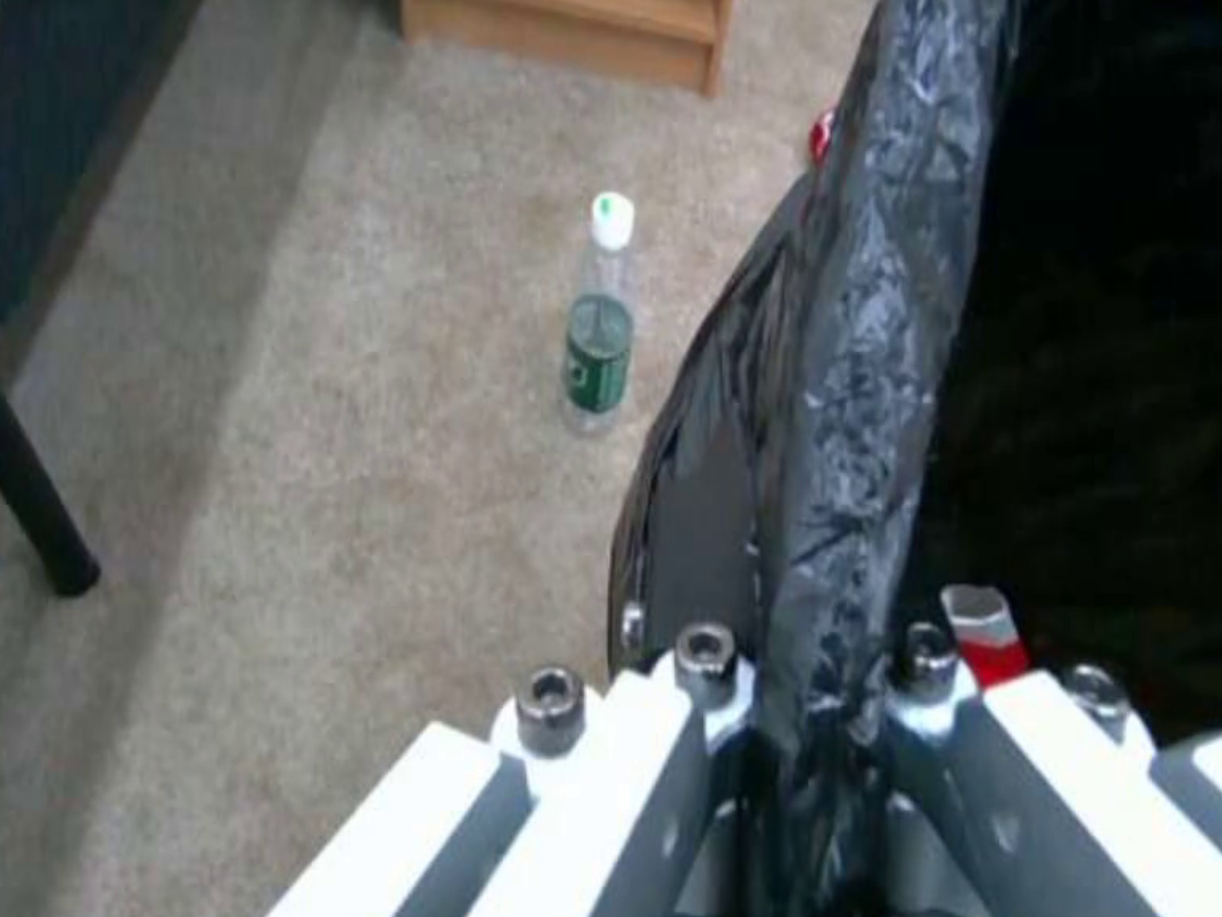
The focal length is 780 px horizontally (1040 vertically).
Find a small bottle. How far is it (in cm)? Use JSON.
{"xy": [600, 325], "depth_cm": 65.0}
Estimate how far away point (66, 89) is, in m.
0.449
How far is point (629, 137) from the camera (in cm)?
94.2
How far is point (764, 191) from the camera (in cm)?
95.2
